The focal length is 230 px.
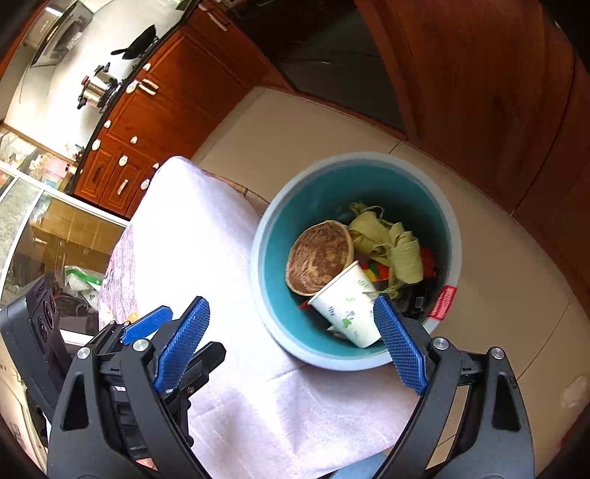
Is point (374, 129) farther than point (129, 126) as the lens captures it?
No

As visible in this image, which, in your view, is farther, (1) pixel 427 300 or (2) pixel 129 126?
(2) pixel 129 126

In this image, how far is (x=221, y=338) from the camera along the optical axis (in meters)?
0.197

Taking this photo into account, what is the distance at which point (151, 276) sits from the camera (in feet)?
1.045

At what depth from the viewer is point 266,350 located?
0.208 metres

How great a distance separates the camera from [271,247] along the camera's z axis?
0.292 m

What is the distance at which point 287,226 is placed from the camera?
304 mm

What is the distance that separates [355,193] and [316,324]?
0.600 feet

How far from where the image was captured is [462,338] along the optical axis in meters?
0.412

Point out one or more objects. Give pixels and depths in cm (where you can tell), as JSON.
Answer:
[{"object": "white leaf-printed paper cup", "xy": [347, 306], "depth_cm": 21.7}, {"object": "round teal plastic bin", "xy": [452, 236], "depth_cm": 16.1}, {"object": "dark pan", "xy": [137, 46]}, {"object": "steel pot", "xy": [97, 88]}, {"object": "brown-stained paper bowl", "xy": [319, 258], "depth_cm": 31.9}, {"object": "white wall", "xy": [66, 85]}]

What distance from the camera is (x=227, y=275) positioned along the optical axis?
258 mm

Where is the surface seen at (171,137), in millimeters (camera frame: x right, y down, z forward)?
(-739, -618, 1148)

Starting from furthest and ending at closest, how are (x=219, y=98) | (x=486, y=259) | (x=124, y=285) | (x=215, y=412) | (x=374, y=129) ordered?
(x=219, y=98) → (x=374, y=129) → (x=486, y=259) → (x=124, y=285) → (x=215, y=412)

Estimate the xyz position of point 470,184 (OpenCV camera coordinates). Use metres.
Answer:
(0.509, -0.152, 0.486)

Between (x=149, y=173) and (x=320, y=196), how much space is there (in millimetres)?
1360

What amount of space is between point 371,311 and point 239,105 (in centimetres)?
142.7

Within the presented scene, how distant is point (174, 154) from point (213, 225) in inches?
48.02

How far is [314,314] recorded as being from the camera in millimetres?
299
